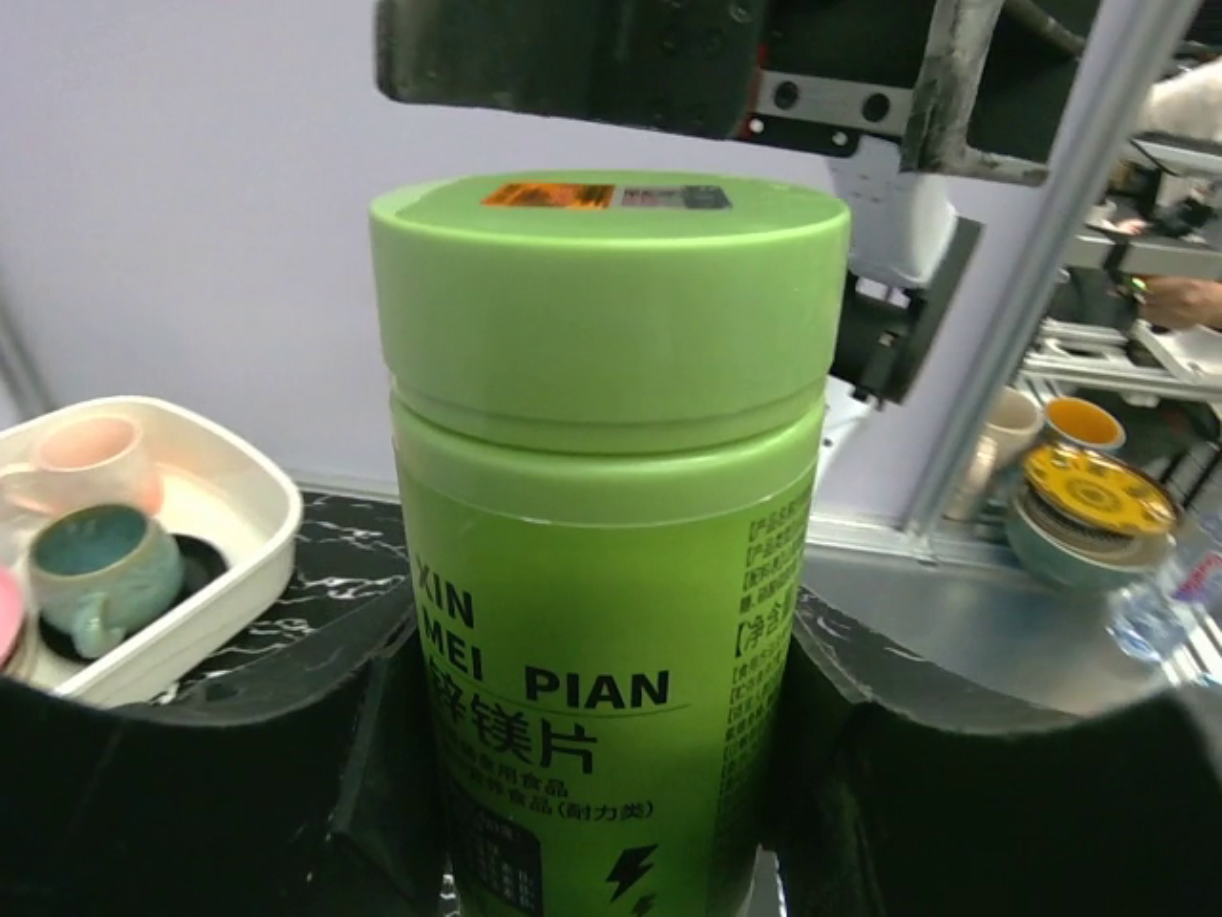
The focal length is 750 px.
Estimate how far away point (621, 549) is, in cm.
7.2
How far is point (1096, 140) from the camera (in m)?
0.583
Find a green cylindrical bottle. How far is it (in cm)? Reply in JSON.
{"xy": [608, 342], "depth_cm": 6.3}
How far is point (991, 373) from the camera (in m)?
0.711
